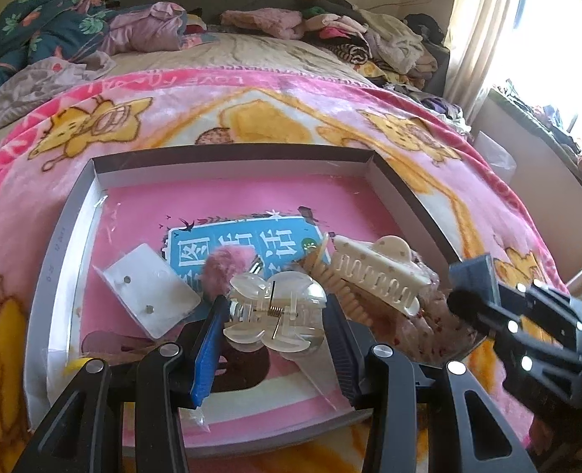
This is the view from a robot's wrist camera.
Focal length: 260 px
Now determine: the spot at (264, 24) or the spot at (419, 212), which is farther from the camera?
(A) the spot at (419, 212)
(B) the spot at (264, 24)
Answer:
(B)
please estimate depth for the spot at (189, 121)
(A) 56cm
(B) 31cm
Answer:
(B)
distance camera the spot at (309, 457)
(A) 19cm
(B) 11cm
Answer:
(B)
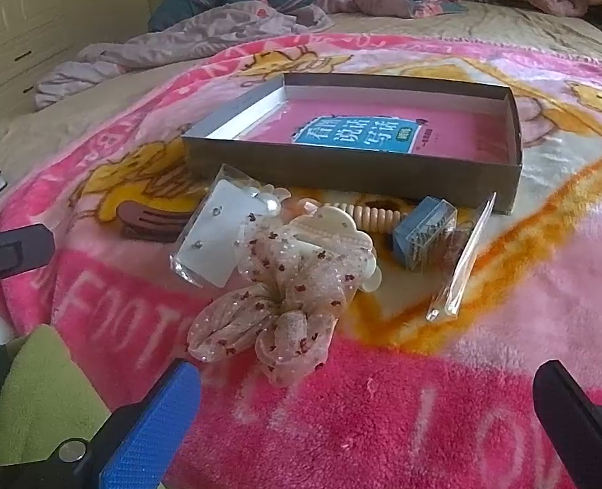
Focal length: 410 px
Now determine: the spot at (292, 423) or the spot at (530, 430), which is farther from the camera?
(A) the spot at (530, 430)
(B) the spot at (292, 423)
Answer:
(B)
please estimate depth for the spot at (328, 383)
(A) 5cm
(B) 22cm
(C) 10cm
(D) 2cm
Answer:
(B)
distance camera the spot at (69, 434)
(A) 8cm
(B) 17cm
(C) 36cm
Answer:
(B)
